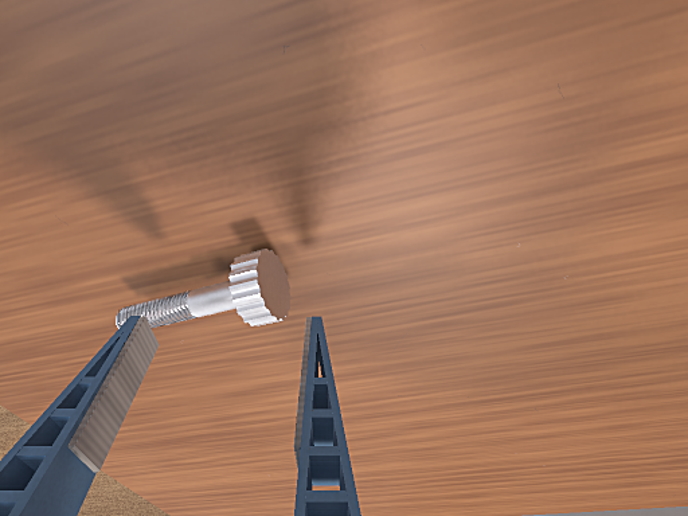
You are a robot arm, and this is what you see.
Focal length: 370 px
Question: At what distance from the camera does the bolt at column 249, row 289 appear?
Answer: 11.0 cm

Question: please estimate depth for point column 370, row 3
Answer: 8.3 cm

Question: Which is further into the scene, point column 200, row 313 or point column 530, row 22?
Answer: point column 200, row 313

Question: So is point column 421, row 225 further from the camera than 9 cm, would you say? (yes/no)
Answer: yes

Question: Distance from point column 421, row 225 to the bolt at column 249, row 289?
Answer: 5.7 cm

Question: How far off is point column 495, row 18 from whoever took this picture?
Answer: 8.4 cm

